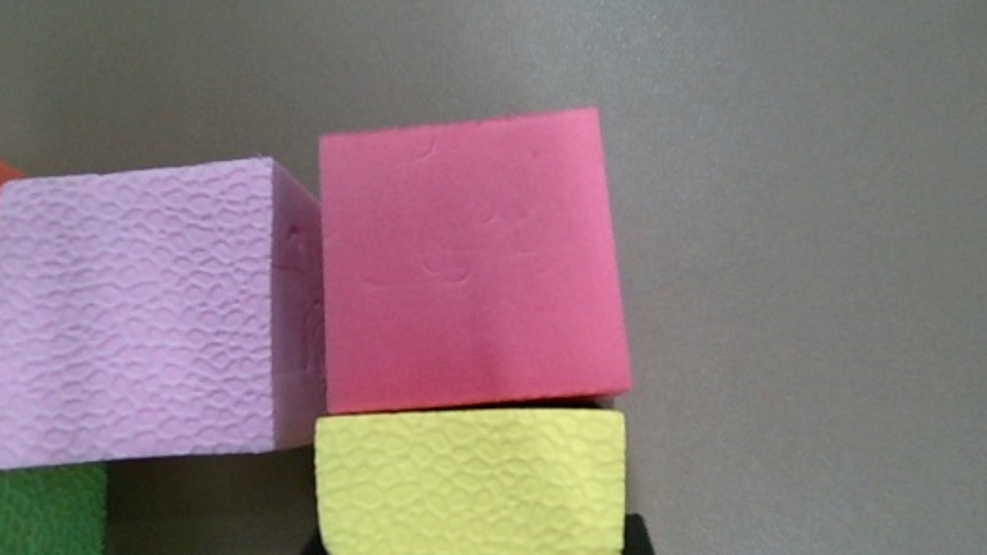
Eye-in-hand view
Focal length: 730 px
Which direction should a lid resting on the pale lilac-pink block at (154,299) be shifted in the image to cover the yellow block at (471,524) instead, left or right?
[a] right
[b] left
[a]
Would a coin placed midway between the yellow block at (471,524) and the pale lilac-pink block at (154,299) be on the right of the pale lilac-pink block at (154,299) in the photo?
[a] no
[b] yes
[b]
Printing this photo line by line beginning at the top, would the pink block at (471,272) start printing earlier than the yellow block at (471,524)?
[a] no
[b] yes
[b]
